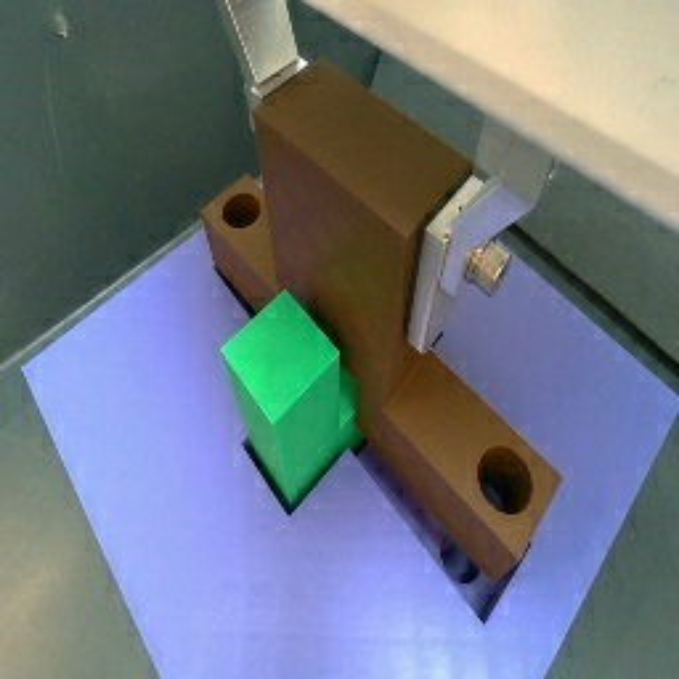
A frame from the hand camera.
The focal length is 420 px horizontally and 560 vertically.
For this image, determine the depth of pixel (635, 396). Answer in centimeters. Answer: Approximately 19.9 cm.
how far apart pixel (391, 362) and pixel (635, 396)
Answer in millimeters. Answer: Approximately 140 mm.
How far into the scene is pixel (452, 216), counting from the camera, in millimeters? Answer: Approximately 108 mm.
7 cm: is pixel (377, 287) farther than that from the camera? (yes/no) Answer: Yes.
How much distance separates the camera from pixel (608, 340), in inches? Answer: Approximately 8.4 in.
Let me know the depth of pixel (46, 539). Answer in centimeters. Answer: Approximately 21.6 cm.
